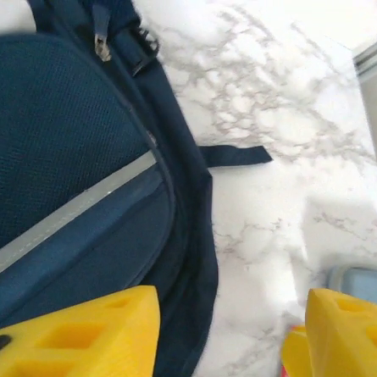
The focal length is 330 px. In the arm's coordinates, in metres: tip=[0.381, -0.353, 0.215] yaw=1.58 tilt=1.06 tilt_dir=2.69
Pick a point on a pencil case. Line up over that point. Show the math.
Pencil case: at (375, 288)
Spot straight below the gripper: (67, 318)
Gap right in the image ≈ 0.342 m
Gap up in the image ≈ 0.047 m
Image right, in the arm's axes = (cos(yaw), sin(yaw)) = (cos(1.58), sin(1.58)) = (-0.009, 1.000)
Image up, in the arm's axes = (-sin(yaw), cos(yaw)) = (-1.000, -0.009)
Move = gap right · image right + gap up · image up = 0.342 · (-0.009, 1.000) + 0.047 · (-1.000, -0.009) = (-0.050, 0.342) m
Goal = tip + move = (0.381, -0.353) + (-0.050, 0.342) = (0.331, -0.011) m
Distance to move = √((-0.050)² + 0.342²) = 0.346 m
Lined up before the move (within 0.02 m)? 0.346 ≥ 0.02, so no
